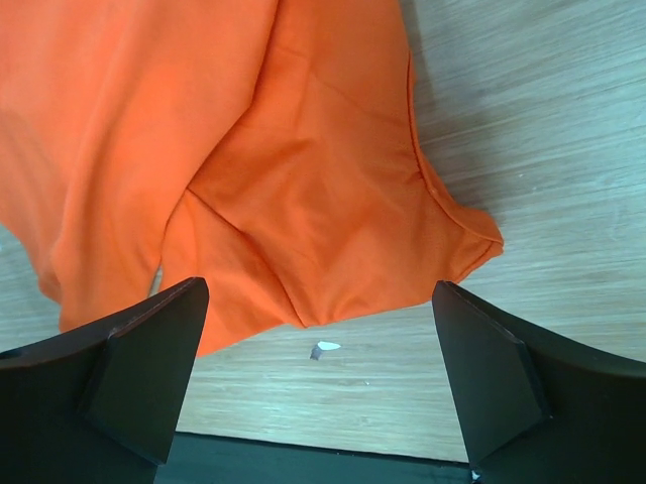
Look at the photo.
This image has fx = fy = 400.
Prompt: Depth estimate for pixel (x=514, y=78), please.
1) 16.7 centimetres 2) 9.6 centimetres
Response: 1

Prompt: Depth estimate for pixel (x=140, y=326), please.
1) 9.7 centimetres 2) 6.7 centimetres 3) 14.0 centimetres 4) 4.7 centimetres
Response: 1

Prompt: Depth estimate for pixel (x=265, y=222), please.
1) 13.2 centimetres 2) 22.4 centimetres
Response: 2

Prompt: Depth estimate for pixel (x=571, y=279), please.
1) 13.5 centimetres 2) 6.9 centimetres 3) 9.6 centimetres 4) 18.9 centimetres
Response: 4

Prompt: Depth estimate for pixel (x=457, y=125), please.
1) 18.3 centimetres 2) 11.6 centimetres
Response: 1

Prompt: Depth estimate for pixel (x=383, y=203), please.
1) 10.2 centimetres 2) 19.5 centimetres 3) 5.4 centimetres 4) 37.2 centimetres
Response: 2

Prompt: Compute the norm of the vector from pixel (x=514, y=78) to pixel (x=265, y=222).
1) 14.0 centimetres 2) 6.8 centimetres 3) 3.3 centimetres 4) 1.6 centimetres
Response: 1

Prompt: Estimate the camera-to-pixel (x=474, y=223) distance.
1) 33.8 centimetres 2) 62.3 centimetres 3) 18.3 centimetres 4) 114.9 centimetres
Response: 3

